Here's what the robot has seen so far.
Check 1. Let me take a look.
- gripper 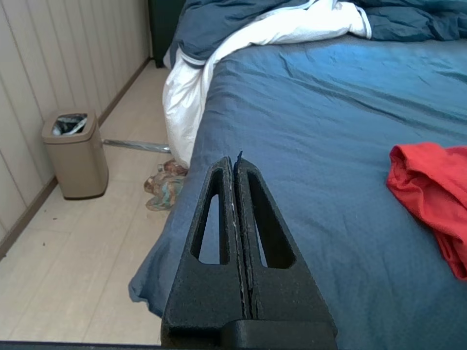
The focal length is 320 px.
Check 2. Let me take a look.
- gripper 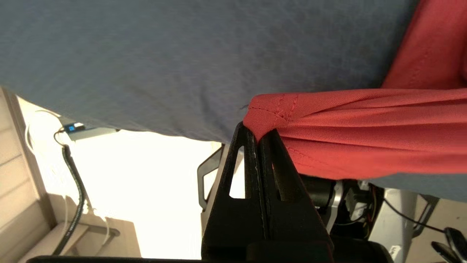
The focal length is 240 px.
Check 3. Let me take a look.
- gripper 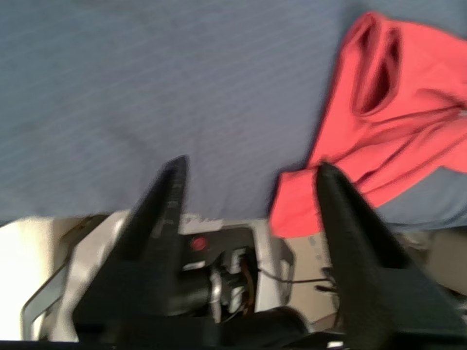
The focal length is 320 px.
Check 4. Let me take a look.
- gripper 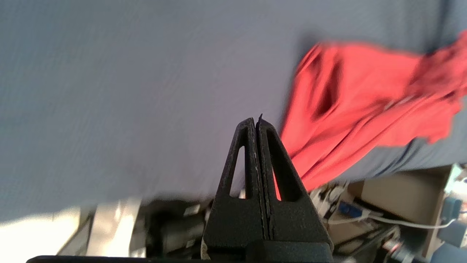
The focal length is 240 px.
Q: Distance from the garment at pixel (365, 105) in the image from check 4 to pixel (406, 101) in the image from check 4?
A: ~87 mm
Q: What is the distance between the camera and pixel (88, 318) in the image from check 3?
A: ~67 mm
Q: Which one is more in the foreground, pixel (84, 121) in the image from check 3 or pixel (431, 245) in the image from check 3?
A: Pixel (84, 121) in the image from check 3
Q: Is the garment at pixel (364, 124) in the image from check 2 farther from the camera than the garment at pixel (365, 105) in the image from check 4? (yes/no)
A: No
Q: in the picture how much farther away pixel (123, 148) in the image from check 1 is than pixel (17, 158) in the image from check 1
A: ~428 mm
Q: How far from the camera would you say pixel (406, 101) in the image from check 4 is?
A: ~347 mm
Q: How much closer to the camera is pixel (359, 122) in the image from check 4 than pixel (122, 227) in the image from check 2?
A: 817 mm
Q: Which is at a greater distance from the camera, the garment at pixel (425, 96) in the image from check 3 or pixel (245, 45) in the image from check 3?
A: The garment at pixel (425, 96) in the image from check 3
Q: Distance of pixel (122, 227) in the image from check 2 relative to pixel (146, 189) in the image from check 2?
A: ~302 mm
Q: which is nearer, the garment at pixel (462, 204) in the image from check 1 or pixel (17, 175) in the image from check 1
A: The garment at pixel (462, 204) in the image from check 1
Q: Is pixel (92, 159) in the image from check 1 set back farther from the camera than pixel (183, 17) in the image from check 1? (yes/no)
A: Yes
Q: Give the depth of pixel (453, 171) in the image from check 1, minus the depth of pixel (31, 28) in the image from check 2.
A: 258 mm
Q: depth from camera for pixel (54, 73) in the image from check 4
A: ~152 mm
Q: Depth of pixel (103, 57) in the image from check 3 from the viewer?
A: ~183 mm
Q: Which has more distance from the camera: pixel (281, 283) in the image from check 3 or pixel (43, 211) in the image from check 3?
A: Pixel (281, 283) in the image from check 3
